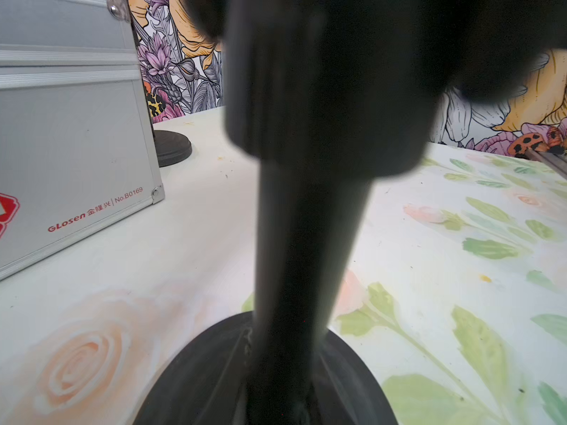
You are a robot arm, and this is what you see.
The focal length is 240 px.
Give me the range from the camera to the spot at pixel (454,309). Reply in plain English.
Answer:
I'd estimate 171 millimeters.
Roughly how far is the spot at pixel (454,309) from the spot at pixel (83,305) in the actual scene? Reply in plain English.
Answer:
It's about 248 millimeters.
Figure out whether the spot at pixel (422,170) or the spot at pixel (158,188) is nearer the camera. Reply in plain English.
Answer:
It looks like the spot at pixel (158,188) is nearer.
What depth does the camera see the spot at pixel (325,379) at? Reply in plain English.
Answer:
It's roughly 69 millimeters from the lens.
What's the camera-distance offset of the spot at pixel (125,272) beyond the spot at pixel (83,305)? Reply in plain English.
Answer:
By about 24 millimeters.
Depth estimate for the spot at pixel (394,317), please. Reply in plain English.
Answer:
About 162 millimeters from the camera.
